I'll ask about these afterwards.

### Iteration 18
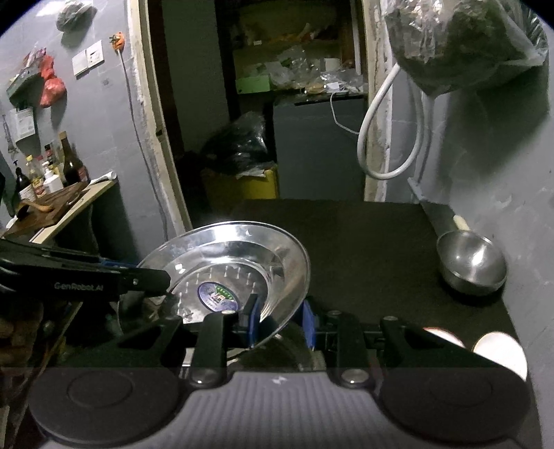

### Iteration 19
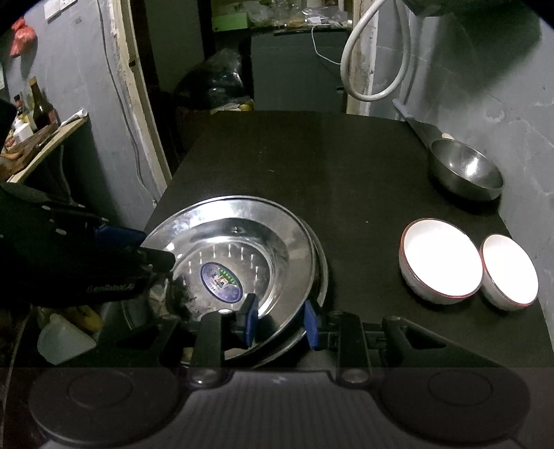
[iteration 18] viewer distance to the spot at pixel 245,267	20.8 centimetres
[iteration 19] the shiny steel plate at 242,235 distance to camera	21.6 centimetres
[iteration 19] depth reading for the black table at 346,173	33.4 centimetres
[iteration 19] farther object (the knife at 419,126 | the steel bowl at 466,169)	the knife
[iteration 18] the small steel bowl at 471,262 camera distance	31.7 centimetres
